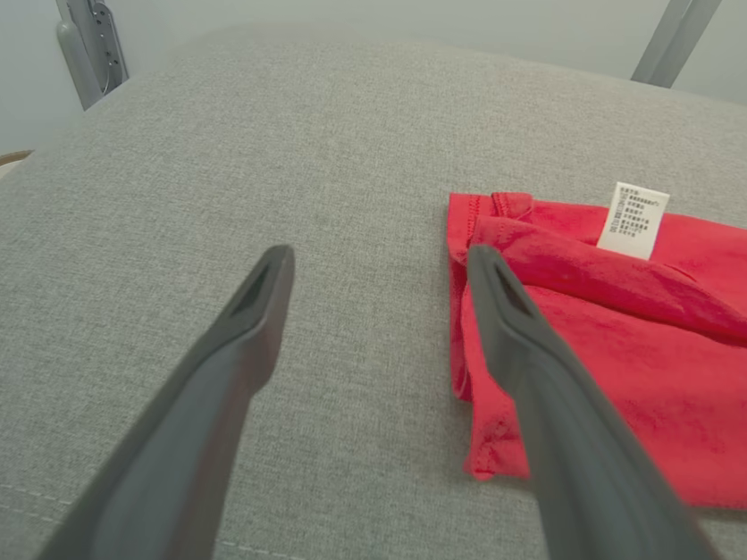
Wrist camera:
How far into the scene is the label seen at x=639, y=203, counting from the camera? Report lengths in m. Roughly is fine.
0.20

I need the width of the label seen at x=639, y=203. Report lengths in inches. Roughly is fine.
1

